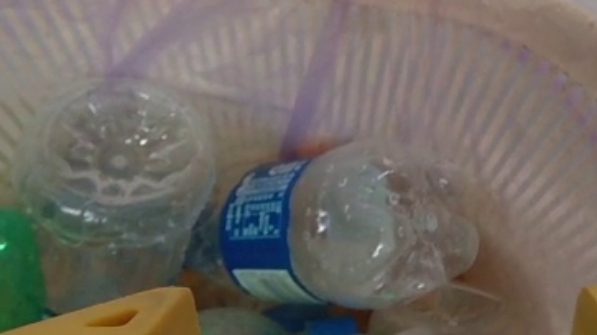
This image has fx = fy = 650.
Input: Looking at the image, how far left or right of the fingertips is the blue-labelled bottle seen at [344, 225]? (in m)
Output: left: 0.014 metres
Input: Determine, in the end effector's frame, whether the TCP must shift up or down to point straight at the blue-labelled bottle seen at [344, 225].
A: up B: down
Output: B: down
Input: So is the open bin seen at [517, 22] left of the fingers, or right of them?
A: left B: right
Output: B: right
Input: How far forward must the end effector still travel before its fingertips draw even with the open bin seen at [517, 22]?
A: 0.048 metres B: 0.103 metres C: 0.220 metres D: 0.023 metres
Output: B: 0.103 metres
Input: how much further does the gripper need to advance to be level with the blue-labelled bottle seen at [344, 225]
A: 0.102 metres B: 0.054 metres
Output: A: 0.102 metres
